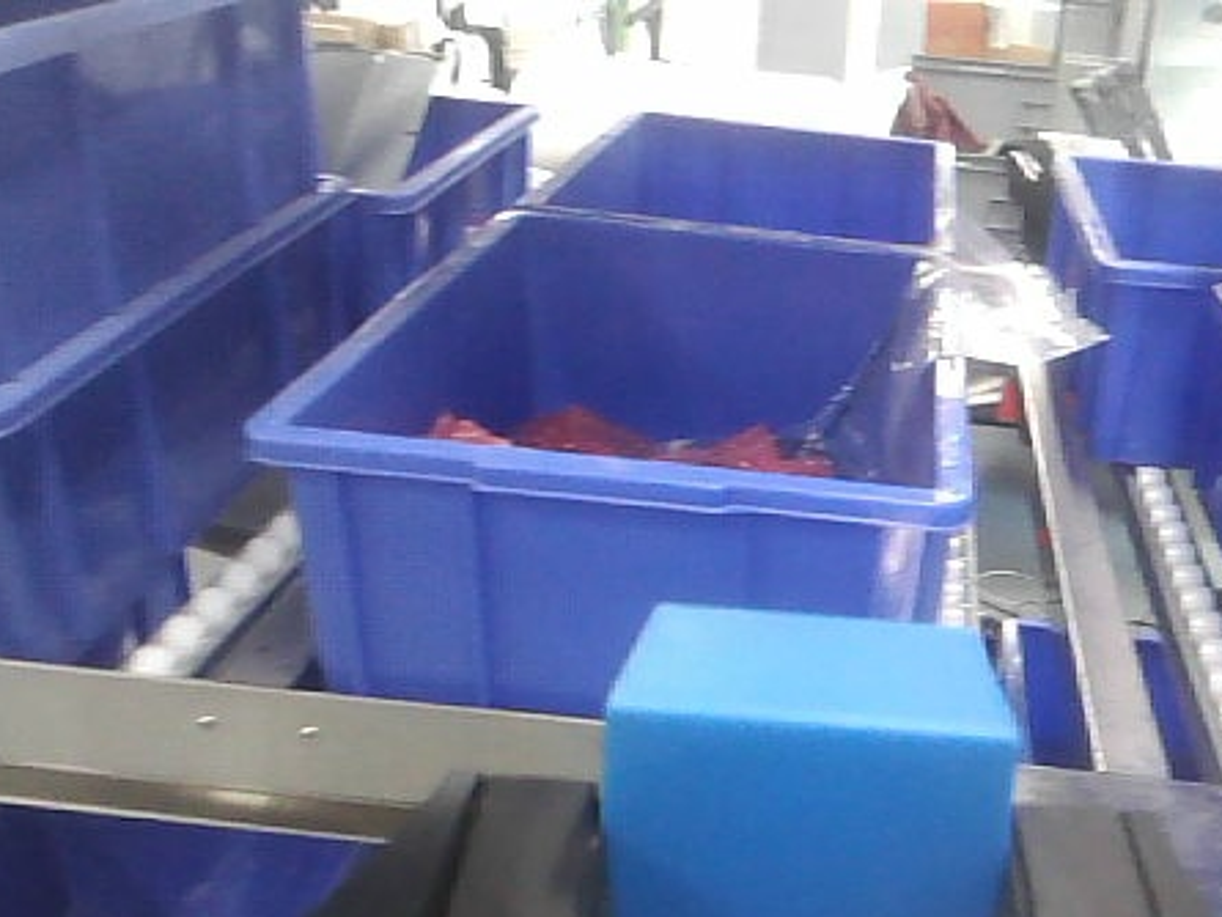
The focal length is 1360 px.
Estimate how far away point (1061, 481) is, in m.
1.023
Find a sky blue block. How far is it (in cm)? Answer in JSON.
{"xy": [811, 770], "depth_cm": 10.6}
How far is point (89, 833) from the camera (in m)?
1.247
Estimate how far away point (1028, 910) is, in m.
0.102
